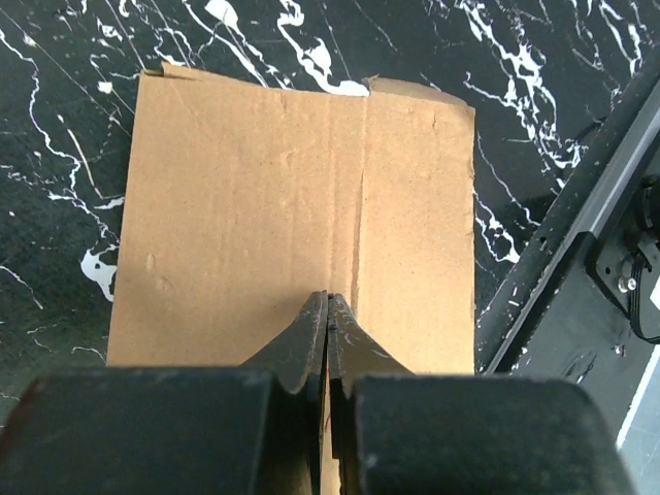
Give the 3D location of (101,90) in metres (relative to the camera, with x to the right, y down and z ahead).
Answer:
(-0.115, -0.081, 0.200)

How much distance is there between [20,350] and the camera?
0.578 ft

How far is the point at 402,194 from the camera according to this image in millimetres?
164

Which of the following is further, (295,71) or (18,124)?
(295,71)

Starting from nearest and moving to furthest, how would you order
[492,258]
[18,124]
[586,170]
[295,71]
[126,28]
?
1. [18,124]
2. [126,28]
3. [295,71]
4. [492,258]
5. [586,170]

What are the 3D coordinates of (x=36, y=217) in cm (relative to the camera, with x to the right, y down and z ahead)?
(-13.6, -1.6, 18.4)

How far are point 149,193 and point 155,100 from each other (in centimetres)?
3.7

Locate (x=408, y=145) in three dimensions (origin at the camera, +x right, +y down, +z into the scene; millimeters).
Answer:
(32, -44, 167)

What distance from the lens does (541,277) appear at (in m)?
0.329

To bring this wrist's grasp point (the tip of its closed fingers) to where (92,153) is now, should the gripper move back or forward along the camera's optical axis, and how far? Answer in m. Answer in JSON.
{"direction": "forward", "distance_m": 0.046}

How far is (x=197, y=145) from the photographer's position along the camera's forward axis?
0.156 metres

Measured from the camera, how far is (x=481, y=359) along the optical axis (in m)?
0.296

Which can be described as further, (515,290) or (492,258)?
(515,290)

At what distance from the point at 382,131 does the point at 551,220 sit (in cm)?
24.5

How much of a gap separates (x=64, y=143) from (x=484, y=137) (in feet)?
0.877

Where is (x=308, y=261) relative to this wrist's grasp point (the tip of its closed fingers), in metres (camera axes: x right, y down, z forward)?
(-0.007, -0.015, 0.007)

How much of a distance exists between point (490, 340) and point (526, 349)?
2.5 centimetres

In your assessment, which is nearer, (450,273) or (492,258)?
(450,273)

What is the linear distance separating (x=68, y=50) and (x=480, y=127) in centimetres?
26.1

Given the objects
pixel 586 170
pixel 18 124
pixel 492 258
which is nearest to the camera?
pixel 18 124

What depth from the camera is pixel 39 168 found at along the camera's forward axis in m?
0.186

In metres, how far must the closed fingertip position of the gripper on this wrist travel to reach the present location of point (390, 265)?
0.030

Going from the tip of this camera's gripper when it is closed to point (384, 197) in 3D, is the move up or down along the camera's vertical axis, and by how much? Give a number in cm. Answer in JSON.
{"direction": "up", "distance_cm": 4.1}

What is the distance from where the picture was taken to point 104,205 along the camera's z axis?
0.195m

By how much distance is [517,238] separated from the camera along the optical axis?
0.301m

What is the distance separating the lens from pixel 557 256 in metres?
0.337

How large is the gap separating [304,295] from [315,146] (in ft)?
0.196
